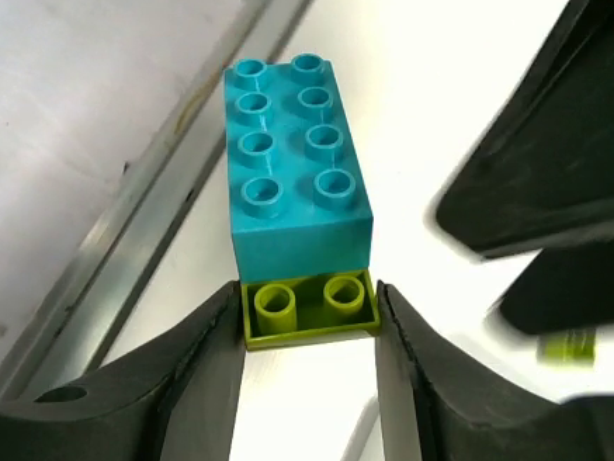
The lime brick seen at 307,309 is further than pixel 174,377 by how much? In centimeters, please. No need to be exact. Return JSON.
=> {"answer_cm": 5}
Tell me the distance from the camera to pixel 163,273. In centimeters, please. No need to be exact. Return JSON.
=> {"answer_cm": 32}
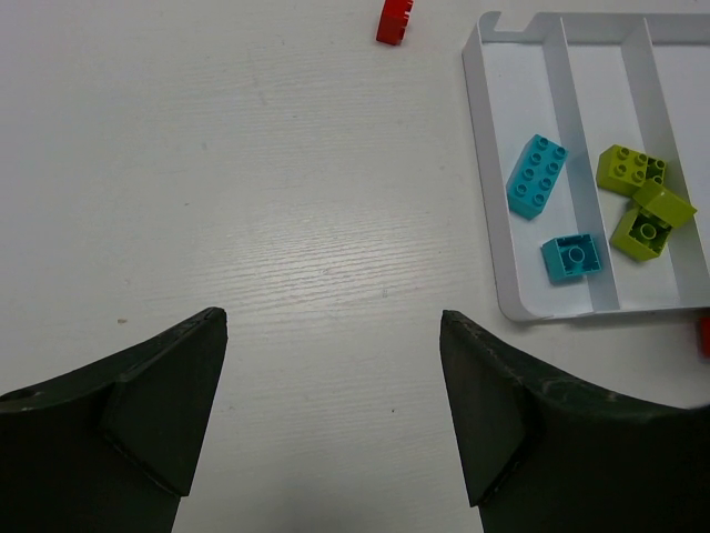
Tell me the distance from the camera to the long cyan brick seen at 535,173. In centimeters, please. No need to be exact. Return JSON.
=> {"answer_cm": 35}
